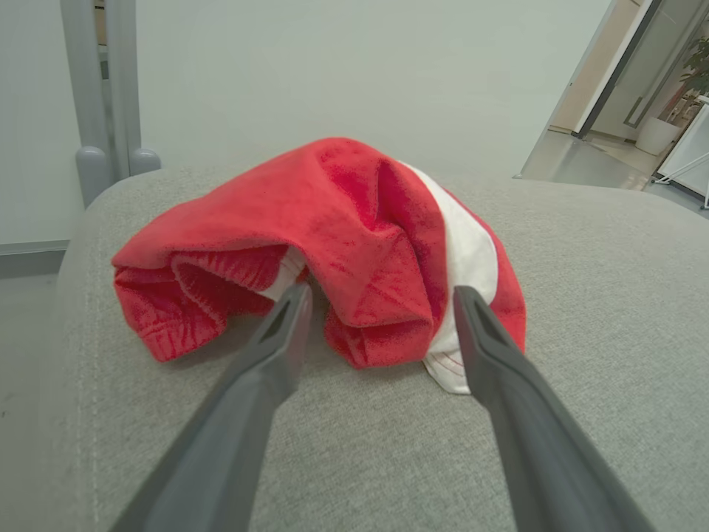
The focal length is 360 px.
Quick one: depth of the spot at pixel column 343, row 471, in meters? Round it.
0.14 meters.

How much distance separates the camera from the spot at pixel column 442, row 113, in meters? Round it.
0.76 meters.

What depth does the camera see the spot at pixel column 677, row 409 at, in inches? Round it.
8 inches.

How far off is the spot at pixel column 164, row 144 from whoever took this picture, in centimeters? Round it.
56 centimeters.

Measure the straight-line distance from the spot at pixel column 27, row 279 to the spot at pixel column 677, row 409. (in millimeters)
823 millimeters.

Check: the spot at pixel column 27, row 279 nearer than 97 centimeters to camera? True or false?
True.

